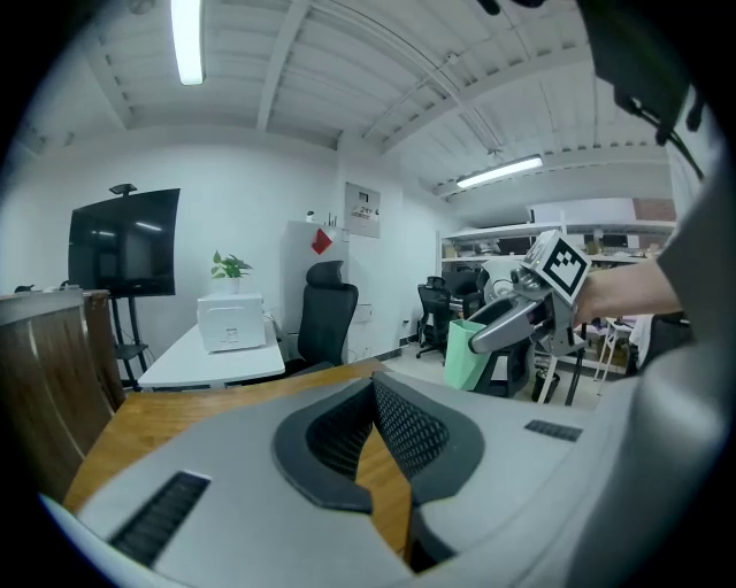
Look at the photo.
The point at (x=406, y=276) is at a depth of 101.5 inches.
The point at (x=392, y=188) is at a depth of 82.4 inches.
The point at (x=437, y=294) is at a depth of 81.7 inches.
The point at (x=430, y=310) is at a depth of 84.5 inches.
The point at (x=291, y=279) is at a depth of 46.2 inches.
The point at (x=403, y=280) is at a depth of 99.7 inches.
